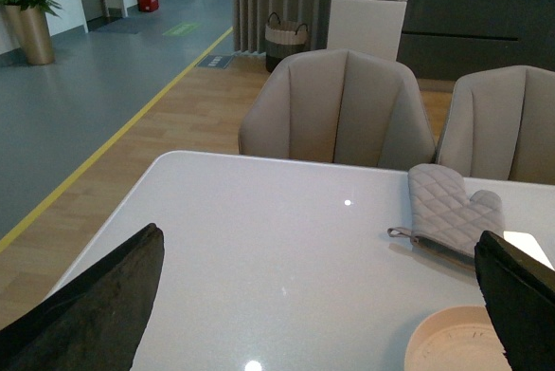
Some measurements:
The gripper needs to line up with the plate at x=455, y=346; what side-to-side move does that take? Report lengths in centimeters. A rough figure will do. 20 centimeters to the right or so.
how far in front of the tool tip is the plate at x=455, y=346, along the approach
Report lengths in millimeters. Around 197 millimeters forward.
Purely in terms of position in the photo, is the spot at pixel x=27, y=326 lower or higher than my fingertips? In the photo, the spot at pixel x=27, y=326 appears lower than the fingertips.
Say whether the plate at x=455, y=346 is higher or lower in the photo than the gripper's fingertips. In the photo, the plate at x=455, y=346 appears lower than the gripper's fingertips.
